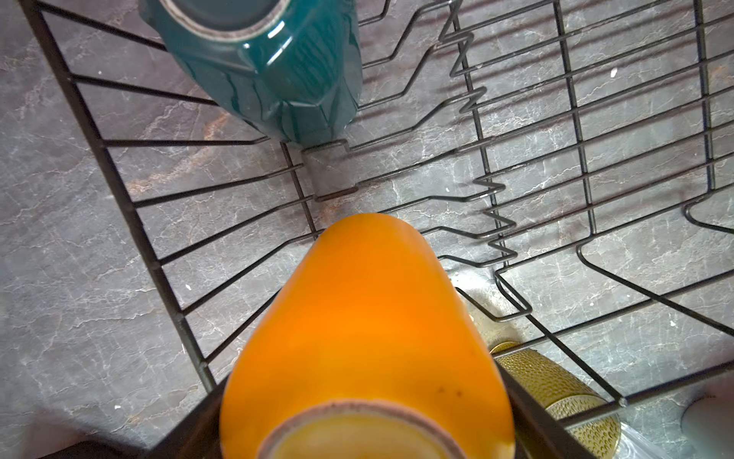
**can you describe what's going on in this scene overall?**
the camera is looking down at a dark wire rack, like a dish rack, on a grey marbled surface. a teal piece of crockery is upside down in the rack near the top, and an orange one is close to the camera at the bottom. there's also a textured gold-coloured item near the lower right.

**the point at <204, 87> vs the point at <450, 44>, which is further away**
point at <450, 44>

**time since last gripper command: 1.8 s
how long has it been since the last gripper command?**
it's been 1.8 seconds since the last gripper command.

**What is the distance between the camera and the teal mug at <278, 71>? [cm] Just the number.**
8.9

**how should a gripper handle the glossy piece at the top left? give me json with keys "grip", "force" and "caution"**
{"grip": "close around the sides of the body", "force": "gentle but firm", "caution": "the glazed surface may be slippery and could chip if it hits the wire"}

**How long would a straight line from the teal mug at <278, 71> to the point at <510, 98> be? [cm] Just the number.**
21.1

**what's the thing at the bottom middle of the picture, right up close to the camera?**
it's an orange piece of crockery, probably a mug or cup, with its base facing the camera.

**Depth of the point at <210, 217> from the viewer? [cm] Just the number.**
22.3

